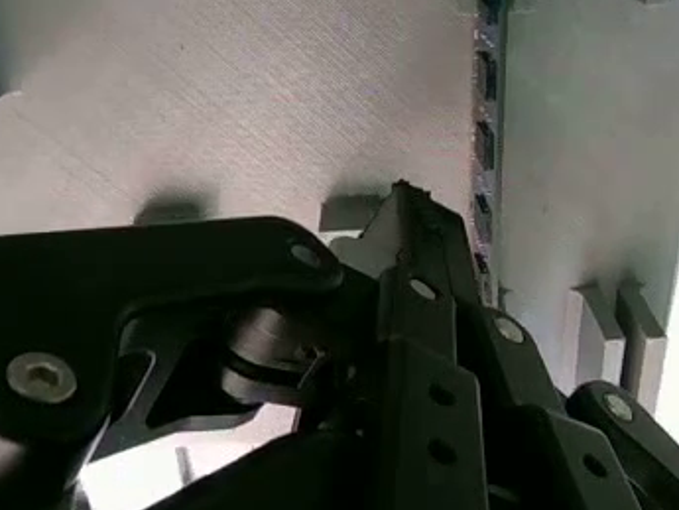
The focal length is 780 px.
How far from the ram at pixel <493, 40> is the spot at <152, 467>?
6.6 in
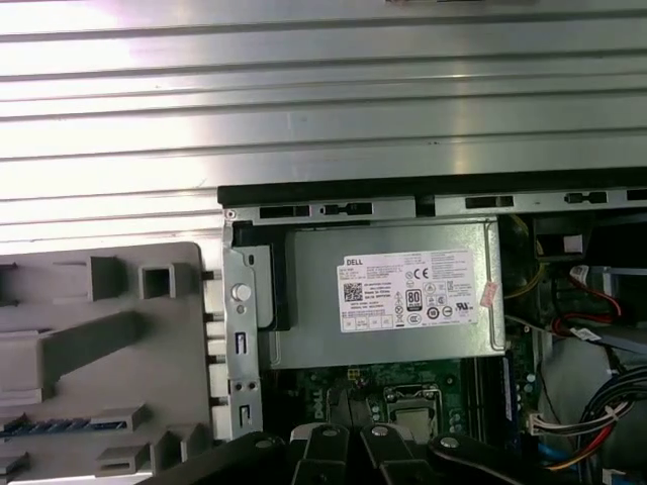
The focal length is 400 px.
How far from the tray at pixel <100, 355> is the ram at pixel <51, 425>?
4.4 in
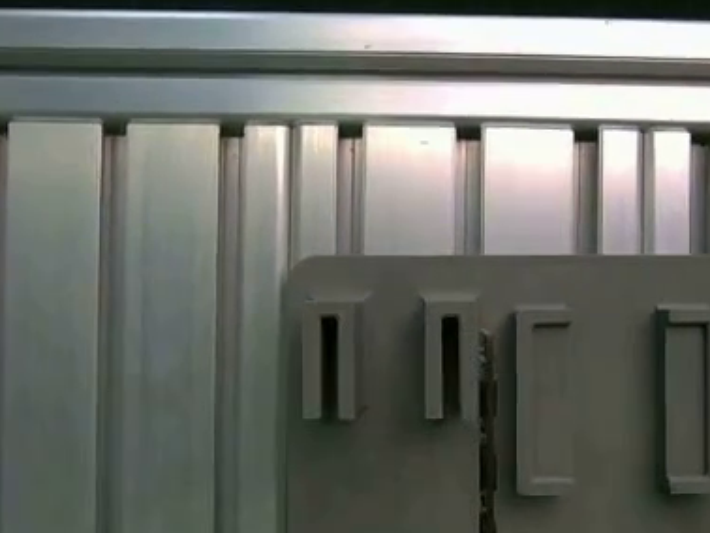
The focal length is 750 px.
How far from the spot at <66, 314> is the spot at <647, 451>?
7.7 in
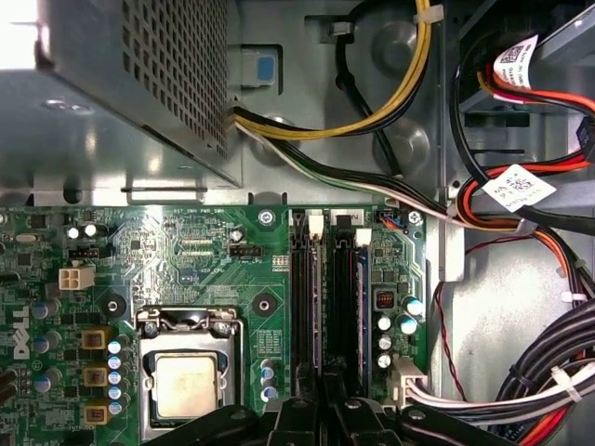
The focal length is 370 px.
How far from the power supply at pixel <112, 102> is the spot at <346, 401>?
3.9 in
